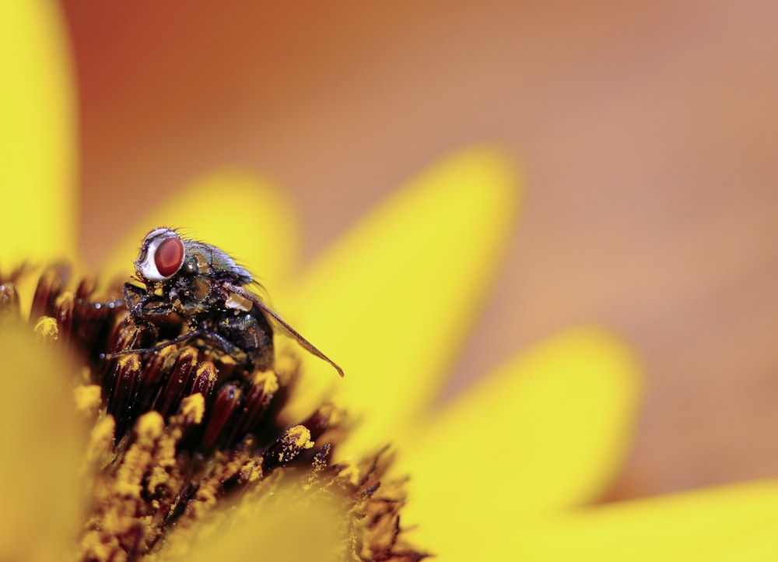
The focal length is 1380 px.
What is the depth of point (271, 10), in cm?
7.7
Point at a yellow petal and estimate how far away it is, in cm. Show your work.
Position in the image: (408, 288)
Edges: (300, 414), (492, 150)
Span in pixels = √((492 - 300)² + (414 - 150)²) = 326 px
Physical span ≈ 1.4 cm
Distance from the camera = focal length × physical span / span in pixels = 1380 × 1.4 / 326 = 5.9 cm
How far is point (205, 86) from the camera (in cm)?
7.6
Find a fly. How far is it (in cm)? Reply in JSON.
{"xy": [203, 299], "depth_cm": 4.1}
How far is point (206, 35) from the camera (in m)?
0.076
